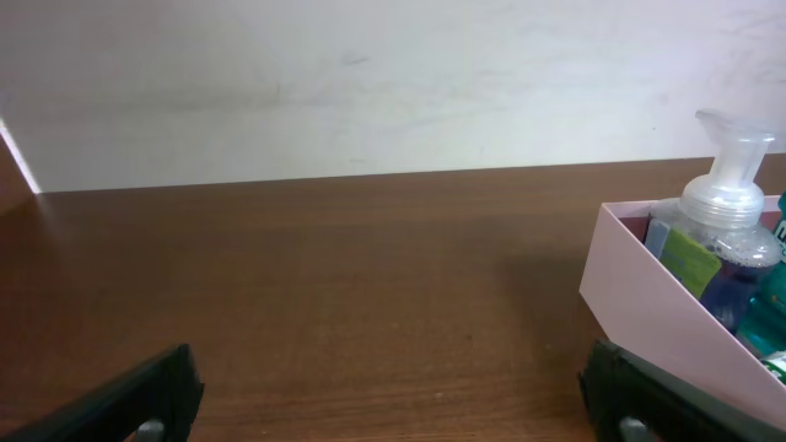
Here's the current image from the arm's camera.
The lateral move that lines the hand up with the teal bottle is 27.4 centimetres to the right.
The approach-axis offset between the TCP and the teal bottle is 15.8 centimetres.
